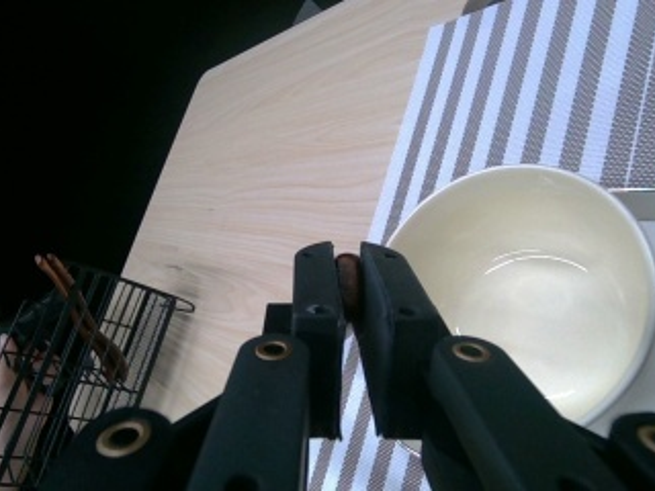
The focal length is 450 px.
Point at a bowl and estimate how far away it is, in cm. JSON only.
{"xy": [531, 277], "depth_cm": 22.8}
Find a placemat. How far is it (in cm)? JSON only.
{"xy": [584, 82], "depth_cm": 26.0}
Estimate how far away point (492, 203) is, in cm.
21.5
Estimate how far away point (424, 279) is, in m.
0.239
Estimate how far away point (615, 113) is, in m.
0.241
